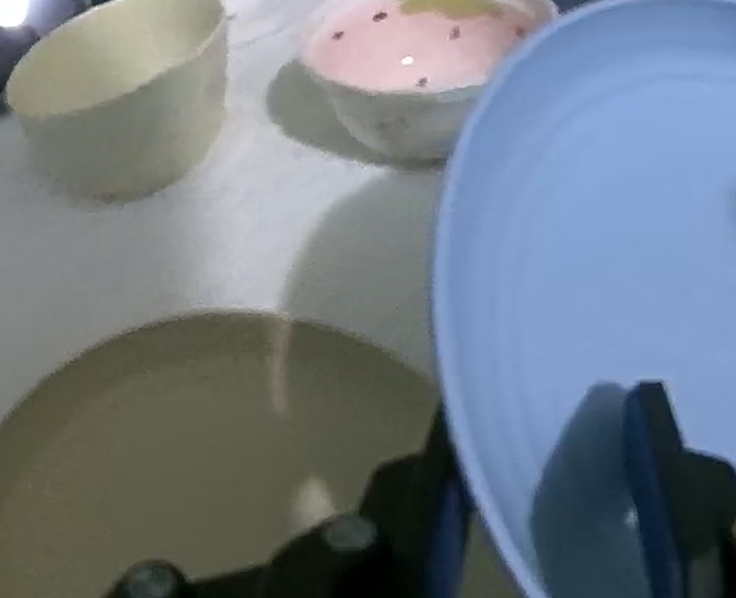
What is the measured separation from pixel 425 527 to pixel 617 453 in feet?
0.178

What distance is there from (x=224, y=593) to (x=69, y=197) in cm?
29.9

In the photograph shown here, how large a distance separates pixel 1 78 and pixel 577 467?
0.432 meters

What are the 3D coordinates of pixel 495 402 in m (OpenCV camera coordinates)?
(0.022, 0.018, 0.113)

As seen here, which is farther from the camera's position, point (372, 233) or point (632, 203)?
point (372, 233)

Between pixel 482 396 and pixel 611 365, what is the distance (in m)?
0.035

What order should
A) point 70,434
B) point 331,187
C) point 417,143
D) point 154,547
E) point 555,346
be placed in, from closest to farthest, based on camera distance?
point 555,346 < point 154,547 < point 70,434 < point 417,143 < point 331,187

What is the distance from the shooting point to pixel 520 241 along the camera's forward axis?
0.131 m

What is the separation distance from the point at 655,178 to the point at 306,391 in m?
0.133

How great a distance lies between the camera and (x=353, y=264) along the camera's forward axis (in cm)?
27.3

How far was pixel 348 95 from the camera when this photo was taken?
25.9 cm

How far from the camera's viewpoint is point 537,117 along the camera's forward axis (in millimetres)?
137

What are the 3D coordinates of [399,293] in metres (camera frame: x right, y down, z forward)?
(0.012, -0.002, 0.260)

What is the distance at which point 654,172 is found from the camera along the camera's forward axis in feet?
0.490

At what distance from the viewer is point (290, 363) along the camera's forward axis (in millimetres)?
229

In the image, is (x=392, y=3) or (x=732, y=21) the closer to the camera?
(x=732, y=21)

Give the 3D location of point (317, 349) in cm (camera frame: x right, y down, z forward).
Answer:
(-1.7, 1.7, 22.3)

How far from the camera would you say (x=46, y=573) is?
0.198 metres

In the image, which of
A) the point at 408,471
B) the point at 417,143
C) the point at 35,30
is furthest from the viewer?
the point at 35,30

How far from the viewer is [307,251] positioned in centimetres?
28.1

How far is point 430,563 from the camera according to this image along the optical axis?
8.0 centimetres

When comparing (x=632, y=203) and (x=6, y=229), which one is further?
(x=6, y=229)
